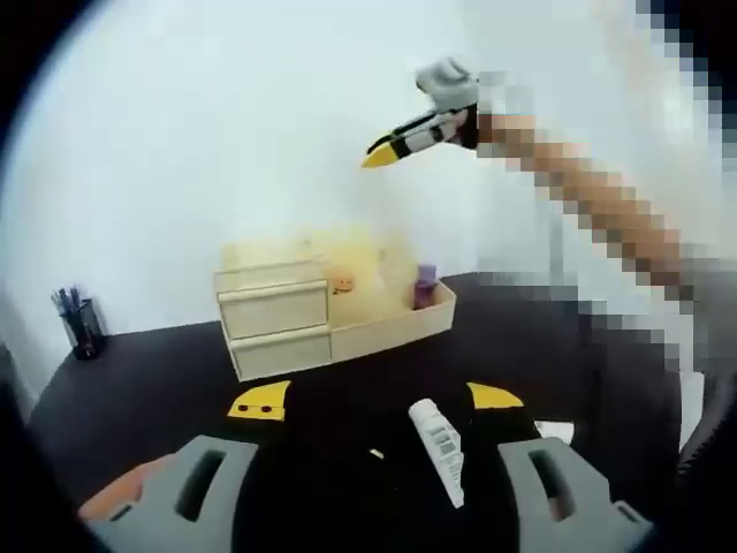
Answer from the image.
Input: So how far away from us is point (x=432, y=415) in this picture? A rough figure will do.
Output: About 20 cm
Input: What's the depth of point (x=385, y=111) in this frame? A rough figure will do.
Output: About 48 cm
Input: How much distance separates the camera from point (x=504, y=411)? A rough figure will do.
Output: About 8 cm
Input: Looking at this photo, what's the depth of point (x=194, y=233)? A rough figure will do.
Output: About 36 cm
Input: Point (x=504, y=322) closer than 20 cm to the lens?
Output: No
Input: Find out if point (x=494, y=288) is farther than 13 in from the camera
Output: Yes
